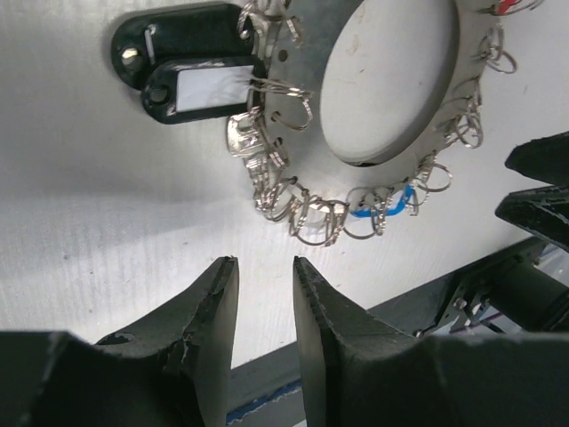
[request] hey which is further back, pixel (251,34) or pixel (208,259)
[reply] pixel (208,259)
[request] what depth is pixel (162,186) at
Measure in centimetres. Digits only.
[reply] 14.9
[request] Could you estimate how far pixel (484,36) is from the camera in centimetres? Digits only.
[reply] 21.0
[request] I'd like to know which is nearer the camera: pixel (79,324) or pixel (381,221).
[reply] pixel (79,324)
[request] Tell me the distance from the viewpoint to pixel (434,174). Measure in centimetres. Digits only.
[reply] 26.2
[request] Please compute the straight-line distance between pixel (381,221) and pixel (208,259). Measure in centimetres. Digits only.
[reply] 11.3
